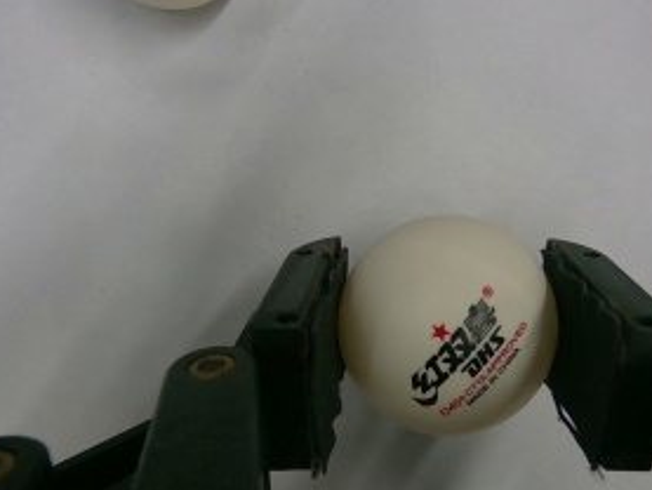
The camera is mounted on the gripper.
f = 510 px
camera depth of the white table tennis ball located at (x=448, y=316): 68 mm.
true width of the white table tennis ball located at (x=448, y=316): 33 mm.
